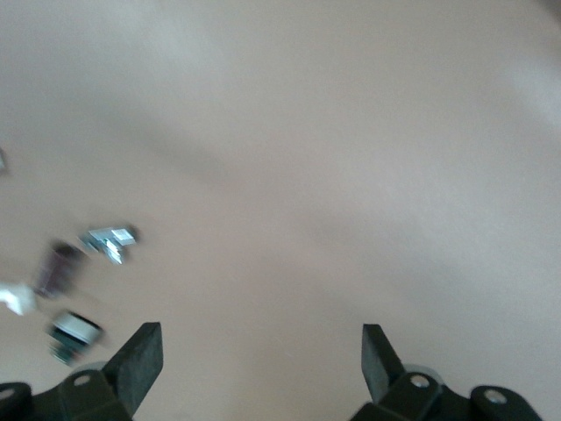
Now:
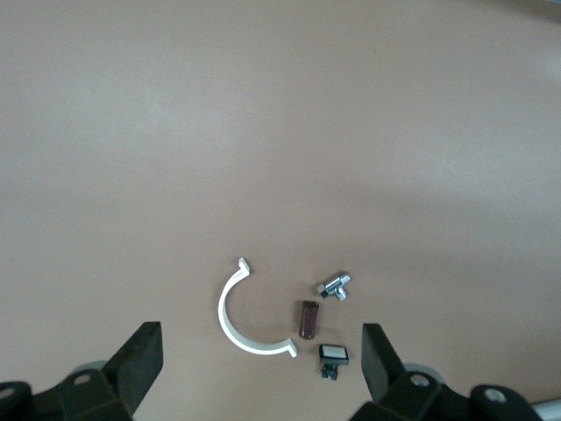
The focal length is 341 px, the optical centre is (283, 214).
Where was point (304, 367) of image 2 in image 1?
[36, 332]
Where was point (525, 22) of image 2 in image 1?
out of view
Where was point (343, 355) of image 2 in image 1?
[82, 336]
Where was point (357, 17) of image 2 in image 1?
out of view
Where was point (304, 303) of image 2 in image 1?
[60, 247]
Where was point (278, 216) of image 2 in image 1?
[67, 106]
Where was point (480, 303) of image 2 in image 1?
[299, 346]
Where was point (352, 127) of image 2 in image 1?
[219, 26]
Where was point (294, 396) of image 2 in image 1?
[10, 364]
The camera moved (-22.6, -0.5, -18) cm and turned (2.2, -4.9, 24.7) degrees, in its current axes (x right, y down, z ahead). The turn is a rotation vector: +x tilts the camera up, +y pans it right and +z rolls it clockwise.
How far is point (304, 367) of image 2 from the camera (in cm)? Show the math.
In image 1: (36, 332)
Lens distortion: small
Corrected for the turn = (36, 332) rotated by (-2.2, 4.9, -24.7) degrees = (144, 425)
Parallax in x = 144 - 304 = -160 px
Pixels from centre = 144 - 283 = -139 px
Depth = (focal length * move right - pixels from centre * move ahead) / parallax = (341 * (-22.6) - (-139) * (-18)) / (-160) = (-7706.6 - 2502) / (-160) = -10208.6 / (-160) = 63.8 cm
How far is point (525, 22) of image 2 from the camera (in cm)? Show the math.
In image 1: out of view, so can't triangulate
Depth by eye ~ 52.8 cm
